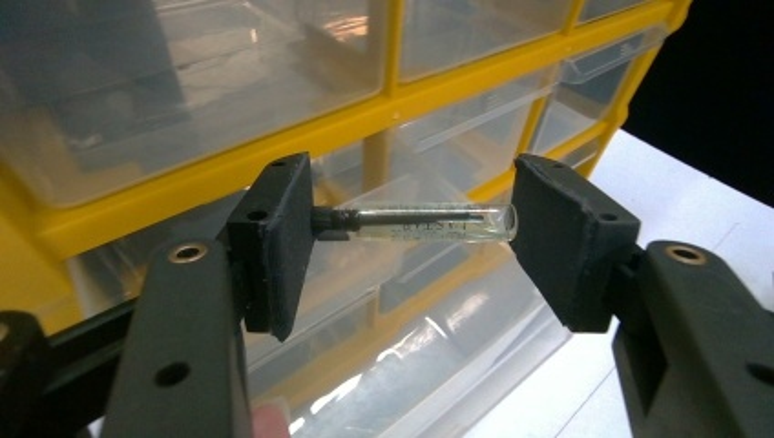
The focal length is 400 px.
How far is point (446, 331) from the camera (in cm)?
32.5
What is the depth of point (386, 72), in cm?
15.1
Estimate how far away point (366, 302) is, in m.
0.284
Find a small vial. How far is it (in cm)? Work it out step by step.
Position in the image: (462, 223)
Edges: (314, 219), (515, 223)
Apparent size = √((515 - 314)² + (223 - 219)²) = 201 px
True size ≈ 4.8 cm
Distance = focal length · true size / apparent size = 400 · 4.8 / 201 = 9.6 cm
